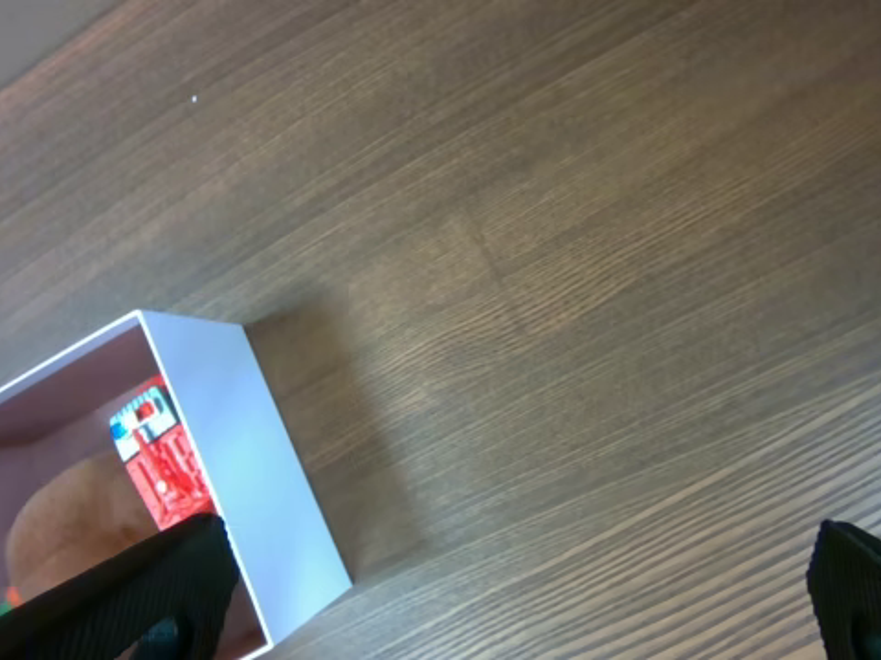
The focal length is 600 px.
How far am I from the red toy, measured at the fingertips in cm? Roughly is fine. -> Something like 32 cm.
